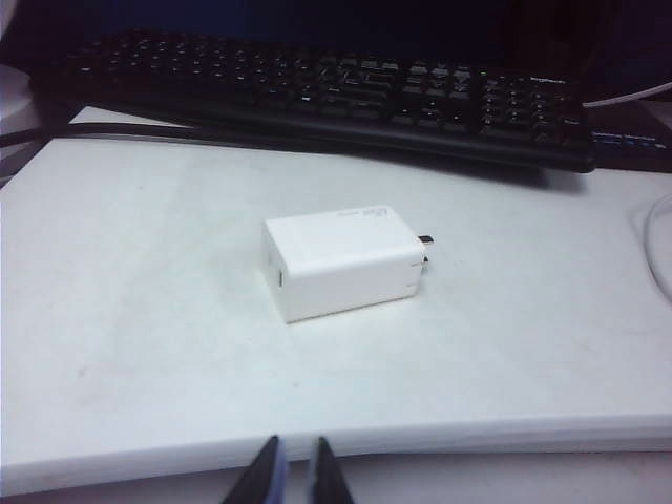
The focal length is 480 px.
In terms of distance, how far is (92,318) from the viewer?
21.3 centimetres

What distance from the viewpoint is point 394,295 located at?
236 mm

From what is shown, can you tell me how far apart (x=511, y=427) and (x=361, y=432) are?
2.37 inches

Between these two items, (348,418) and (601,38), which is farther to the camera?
(601,38)

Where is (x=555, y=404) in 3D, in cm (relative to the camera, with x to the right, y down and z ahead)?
(8.7, 6.2, 19.8)

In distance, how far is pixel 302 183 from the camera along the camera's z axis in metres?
0.326

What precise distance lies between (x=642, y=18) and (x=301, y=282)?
515 mm

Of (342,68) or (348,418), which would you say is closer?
(348,418)

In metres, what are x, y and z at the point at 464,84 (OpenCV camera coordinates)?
(0.101, -0.143, 0.404)

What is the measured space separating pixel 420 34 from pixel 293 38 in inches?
5.47

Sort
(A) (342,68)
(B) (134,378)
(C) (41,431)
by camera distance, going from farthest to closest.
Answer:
(A) (342,68)
(B) (134,378)
(C) (41,431)

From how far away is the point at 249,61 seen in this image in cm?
42.7

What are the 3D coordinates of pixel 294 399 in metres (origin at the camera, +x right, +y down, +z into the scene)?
(-0.020, 0.057, 0.188)

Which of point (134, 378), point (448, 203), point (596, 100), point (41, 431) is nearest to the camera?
point (41, 431)

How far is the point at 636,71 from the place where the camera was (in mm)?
540

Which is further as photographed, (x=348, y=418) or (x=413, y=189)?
(x=413, y=189)

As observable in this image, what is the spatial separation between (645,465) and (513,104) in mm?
268

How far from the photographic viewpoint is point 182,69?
1.340ft

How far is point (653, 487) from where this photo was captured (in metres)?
0.211

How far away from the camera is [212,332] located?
0.212 meters

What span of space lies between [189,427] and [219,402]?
0.014 m

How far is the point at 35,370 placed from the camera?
0.619 feet

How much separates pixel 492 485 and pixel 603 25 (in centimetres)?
41.4
